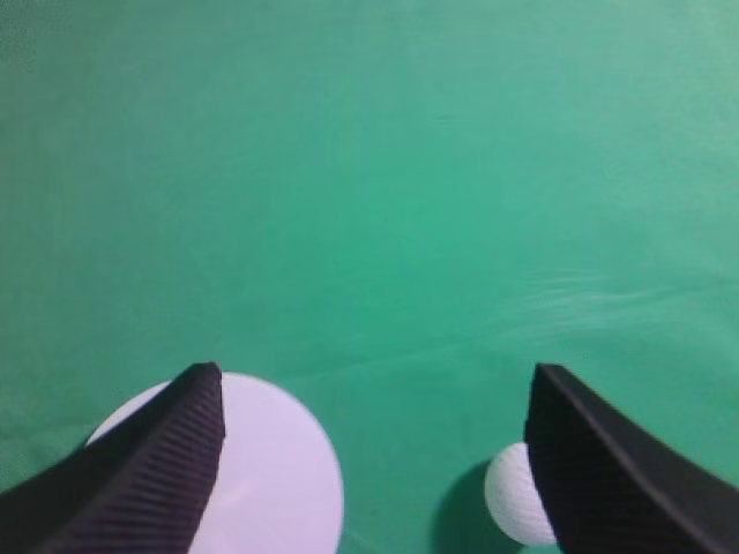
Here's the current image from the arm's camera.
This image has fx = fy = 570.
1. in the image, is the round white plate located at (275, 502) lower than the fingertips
yes
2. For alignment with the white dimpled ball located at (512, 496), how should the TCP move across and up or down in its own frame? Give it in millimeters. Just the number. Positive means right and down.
(+54, +98)
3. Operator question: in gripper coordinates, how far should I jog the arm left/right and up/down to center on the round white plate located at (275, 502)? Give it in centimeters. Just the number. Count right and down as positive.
(-4.5, +12.1)
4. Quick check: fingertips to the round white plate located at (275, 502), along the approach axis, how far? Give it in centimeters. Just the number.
9.7
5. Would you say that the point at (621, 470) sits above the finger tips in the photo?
no
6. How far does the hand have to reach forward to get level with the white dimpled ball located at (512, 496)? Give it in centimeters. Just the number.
7.7
